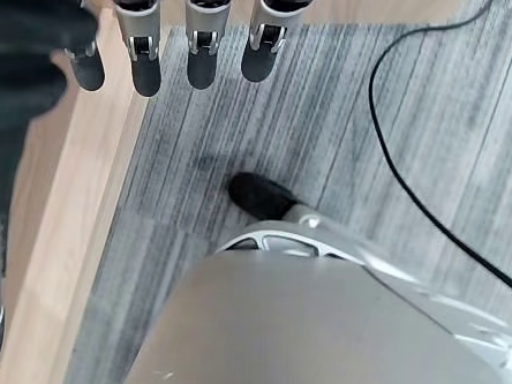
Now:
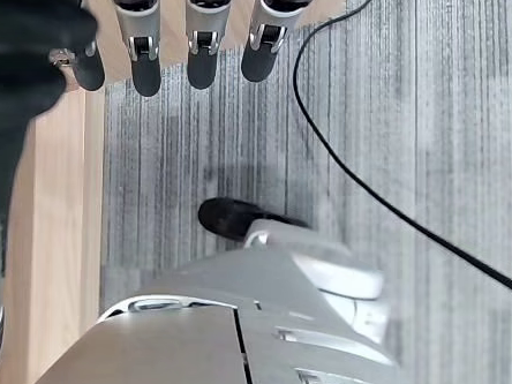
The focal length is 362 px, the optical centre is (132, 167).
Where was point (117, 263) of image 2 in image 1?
[133, 208]
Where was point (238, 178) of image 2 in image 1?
[280, 159]
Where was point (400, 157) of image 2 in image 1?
[450, 184]
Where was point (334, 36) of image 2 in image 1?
[427, 44]
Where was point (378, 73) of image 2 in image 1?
[458, 95]
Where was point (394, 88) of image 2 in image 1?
[469, 115]
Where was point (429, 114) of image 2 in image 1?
[493, 151]
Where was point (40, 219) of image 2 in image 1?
[73, 145]
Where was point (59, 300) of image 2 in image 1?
[71, 226]
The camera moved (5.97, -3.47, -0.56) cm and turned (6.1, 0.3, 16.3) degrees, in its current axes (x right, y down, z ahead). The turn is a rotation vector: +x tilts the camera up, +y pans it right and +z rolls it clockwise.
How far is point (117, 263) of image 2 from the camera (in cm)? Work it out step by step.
Match in image 1: (133, 208)
Lens distortion: small
With the camera's turn undone = (133, 208) rotated by (-6.1, -0.3, -16.3) degrees = (148, 245)
Shift in x = 148 - 117 = 31 px
Pixels from centre = 148 - 132 = 16 px
Depth = (focal length * move right - pixels from centre * move ahead) / shift = (362 * 5.97 - 16 * (-0.56)) / 31 = (2161.14 - (-8.96)) / 31 = 2170.1 / 31 = 70.0 cm
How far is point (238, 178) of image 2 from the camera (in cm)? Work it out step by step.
Match in image 1: (280, 159)
Lens distortion: small
With the camera's turn undone = (280, 159) rotated by (-6.1, -0.3, -16.3) degrees = (275, 156)
Shift in x = 275 - 238 = 37 px
Pixels from centre = 275 - 132 = 143 px
Depth = (focal length * move right - pixels from centre * move ahead) / shift = (362 * 5.97 - 143 * (-0.56)) / 37 = (2161.14 - (-80.08)) / 37 = 2241.22 / 37 = 60.6 cm
